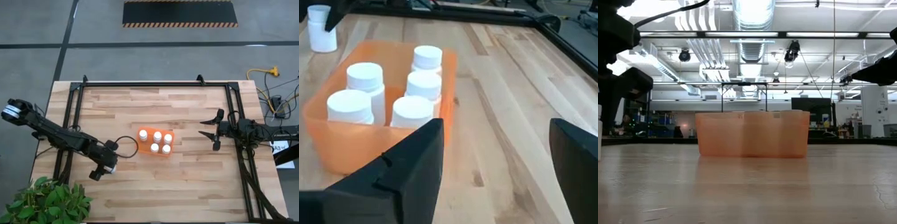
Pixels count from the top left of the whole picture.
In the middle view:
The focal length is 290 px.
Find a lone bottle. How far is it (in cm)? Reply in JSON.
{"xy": [321, 27], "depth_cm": 45.5}
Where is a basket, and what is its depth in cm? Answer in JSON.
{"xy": [362, 144], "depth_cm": 24.0}
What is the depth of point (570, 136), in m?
0.090
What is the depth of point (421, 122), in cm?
24.6
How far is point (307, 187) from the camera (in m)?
0.252
